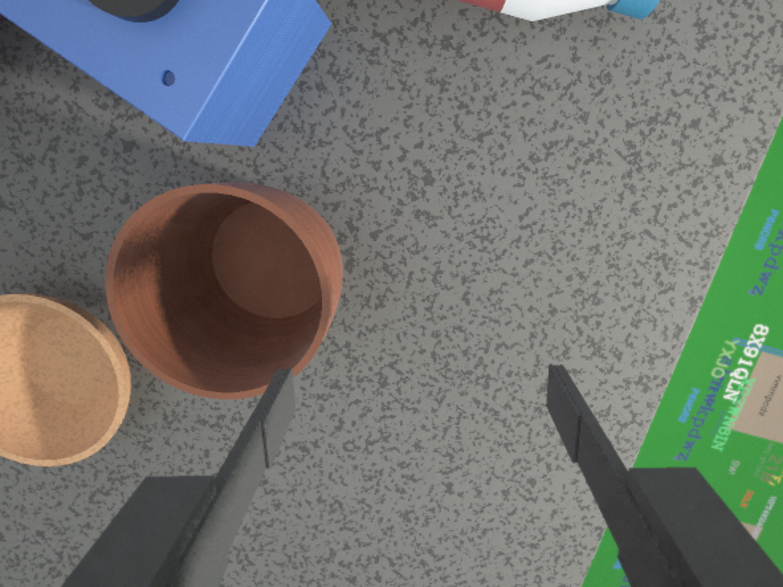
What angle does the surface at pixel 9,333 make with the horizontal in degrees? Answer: Around 48 deg.
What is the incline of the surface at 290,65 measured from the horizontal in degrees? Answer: Around 90 deg.
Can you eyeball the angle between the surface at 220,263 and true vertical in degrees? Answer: Around 89 deg.
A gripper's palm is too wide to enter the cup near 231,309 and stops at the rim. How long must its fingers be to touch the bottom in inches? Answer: Around 2.5 in.
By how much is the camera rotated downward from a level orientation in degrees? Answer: Around 74 deg.
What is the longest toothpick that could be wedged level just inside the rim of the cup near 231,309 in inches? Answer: Around 2.8 in.
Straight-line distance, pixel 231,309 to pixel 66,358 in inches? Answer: Around 3.6 in.
